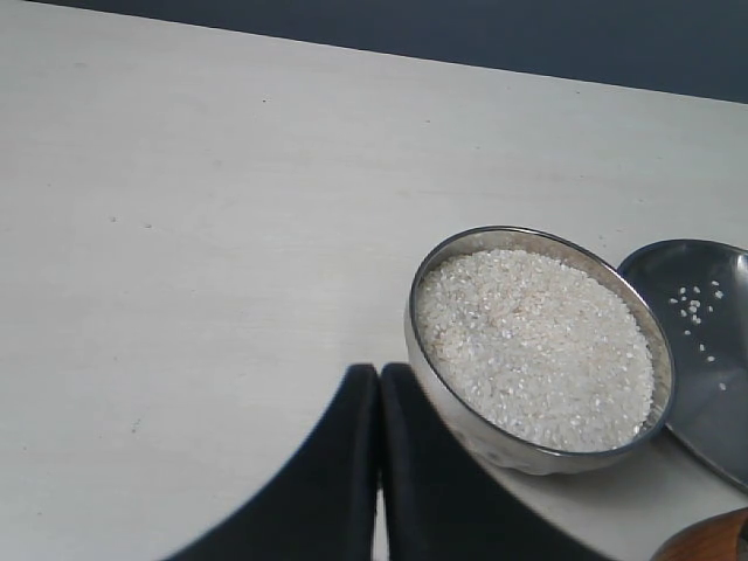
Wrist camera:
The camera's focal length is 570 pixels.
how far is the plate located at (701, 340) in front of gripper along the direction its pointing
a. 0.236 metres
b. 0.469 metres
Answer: a
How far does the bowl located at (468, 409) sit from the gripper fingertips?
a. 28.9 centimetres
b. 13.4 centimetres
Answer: b
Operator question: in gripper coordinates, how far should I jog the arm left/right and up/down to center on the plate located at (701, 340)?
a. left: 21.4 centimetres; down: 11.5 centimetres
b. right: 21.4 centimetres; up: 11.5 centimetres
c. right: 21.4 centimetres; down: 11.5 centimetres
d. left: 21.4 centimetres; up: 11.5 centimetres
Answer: c
